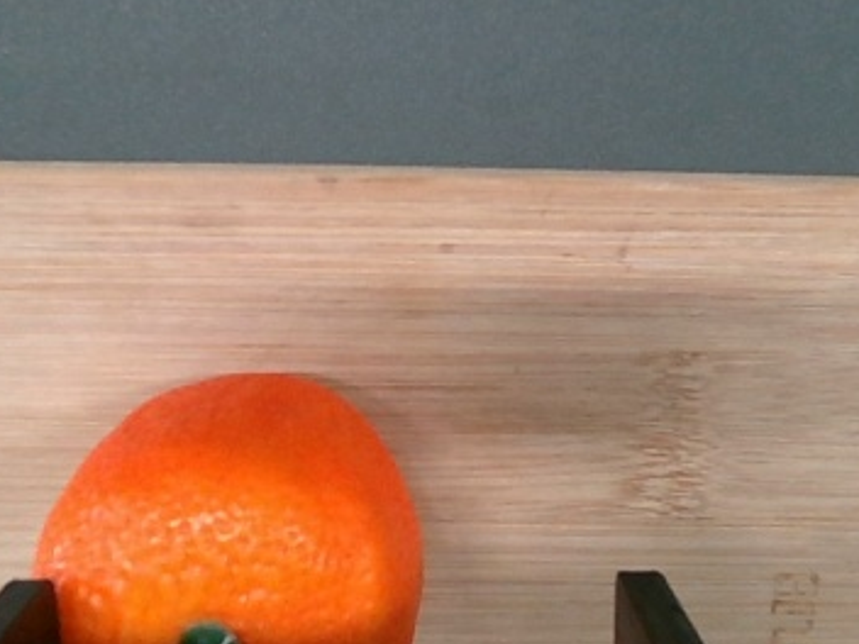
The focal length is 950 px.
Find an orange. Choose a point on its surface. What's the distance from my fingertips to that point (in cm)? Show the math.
Where the fingertips would meet: at (343, 636), depth ≈ 16.4 cm
Orange: at (230, 576), depth ≈ 14.2 cm
Ahead = object depth − fingertip depth = 14.2 − 16.4 = -2.2 cm
Right of the fingertips ≈ -1.6 cm
Down from the fingertips ≈ -1.7 cm
Total distance = √(ahead² + right² + down²) = √((-2.2)² + (-1.6)² + (-1.7)²) = 3.2 cm
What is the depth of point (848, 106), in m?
0.20
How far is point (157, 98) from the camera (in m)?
0.20
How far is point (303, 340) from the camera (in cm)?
19.6
